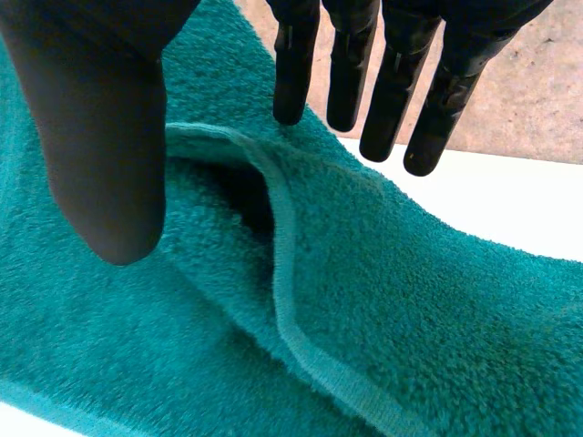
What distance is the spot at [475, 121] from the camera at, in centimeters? Around 58.7cm
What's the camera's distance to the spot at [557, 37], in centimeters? Around 49.4cm
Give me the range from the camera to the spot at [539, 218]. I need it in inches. Around 12.4in
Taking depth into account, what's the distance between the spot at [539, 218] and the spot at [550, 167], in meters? Around 0.254m
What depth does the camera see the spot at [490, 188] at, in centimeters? Around 40.2cm
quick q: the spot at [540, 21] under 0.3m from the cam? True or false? False
